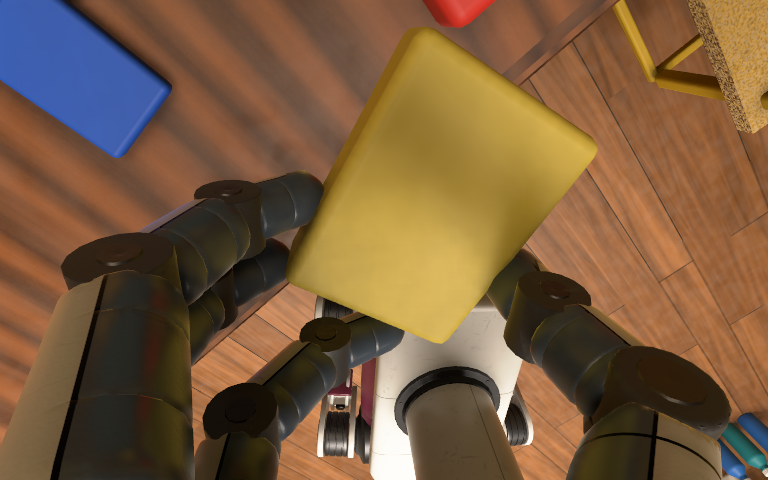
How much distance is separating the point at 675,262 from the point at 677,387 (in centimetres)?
158.4

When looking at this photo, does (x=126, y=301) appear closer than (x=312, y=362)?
Yes

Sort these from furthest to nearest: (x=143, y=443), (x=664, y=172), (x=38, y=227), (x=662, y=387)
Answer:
(x=664, y=172)
(x=38, y=227)
(x=662, y=387)
(x=143, y=443)

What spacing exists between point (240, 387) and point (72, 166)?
0.295m

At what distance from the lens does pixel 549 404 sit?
5.426ft

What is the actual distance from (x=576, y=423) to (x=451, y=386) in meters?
1.371

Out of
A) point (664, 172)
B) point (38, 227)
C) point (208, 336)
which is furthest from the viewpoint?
point (664, 172)

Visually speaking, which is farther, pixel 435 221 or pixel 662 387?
pixel 435 221

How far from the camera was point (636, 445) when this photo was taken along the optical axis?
70 millimetres

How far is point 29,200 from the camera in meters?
0.313

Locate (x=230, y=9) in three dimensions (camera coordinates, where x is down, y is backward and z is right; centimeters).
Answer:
(-15.2, -26.7, -10.1)

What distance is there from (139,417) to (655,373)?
93 millimetres

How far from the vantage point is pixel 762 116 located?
2.125 feet

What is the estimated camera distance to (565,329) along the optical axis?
10.0 cm

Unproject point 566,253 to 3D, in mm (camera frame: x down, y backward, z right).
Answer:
(43, -1302, 586)

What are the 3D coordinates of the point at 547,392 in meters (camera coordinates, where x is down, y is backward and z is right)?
(0.608, -1.617, 0.651)

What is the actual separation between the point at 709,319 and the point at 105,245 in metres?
1.941

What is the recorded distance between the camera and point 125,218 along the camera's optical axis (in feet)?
1.075

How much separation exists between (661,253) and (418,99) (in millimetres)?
1543

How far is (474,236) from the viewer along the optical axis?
0.387 ft

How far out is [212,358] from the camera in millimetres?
1355

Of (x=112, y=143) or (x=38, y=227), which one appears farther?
(x=38, y=227)

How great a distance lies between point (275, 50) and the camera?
11.09 inches
